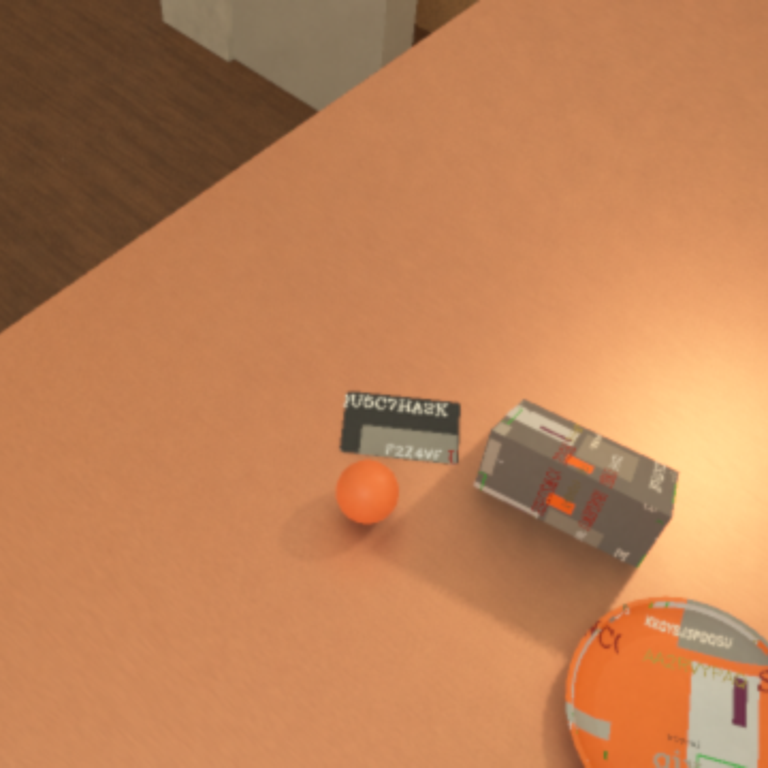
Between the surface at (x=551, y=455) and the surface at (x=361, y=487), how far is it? ~124 millimetres
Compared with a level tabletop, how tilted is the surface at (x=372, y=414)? ~0 degrees
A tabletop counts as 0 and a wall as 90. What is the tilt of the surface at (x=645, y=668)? ~0 degrees
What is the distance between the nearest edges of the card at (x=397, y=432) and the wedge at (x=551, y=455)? ~18 millimetres
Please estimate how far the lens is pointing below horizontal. ~54 degrees
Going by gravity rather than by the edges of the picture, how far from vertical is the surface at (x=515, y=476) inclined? ~0 degrees
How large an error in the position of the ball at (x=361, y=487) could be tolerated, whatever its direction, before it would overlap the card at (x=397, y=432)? ~25 millimetres
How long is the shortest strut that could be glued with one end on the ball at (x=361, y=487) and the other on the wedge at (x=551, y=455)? ~58 millimetres
